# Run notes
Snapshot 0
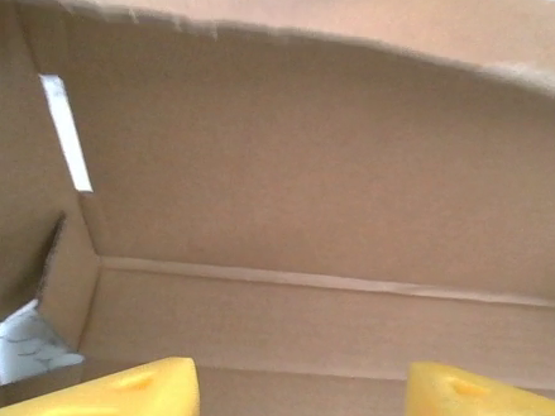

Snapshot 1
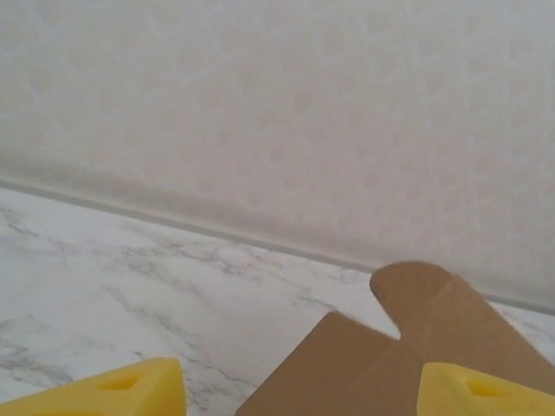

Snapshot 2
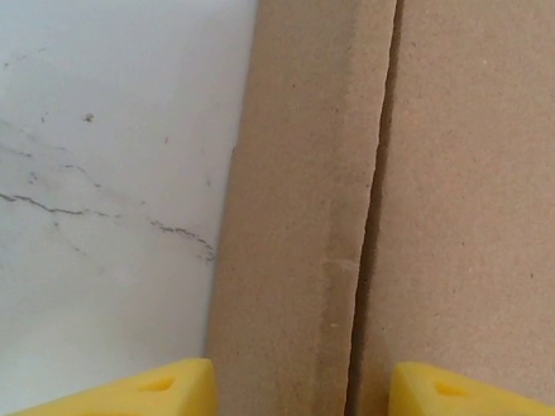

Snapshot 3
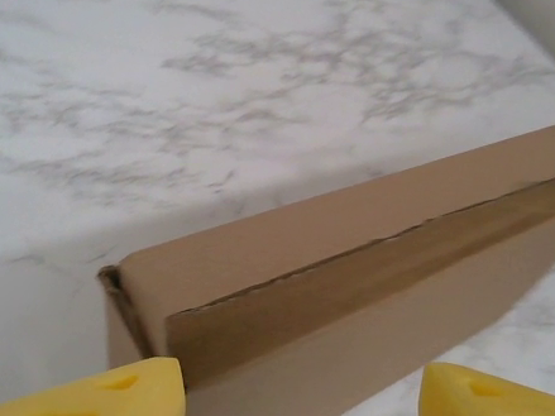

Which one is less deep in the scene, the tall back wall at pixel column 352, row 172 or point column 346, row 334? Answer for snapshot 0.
tall back wall at pixel column 352, row 172

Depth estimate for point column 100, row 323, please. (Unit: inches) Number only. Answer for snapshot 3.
12.0

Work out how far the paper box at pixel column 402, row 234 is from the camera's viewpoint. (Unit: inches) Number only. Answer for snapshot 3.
6.6

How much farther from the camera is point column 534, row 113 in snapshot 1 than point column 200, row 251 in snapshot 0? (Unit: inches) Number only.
13.4

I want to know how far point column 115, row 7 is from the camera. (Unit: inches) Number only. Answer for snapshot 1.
18.3

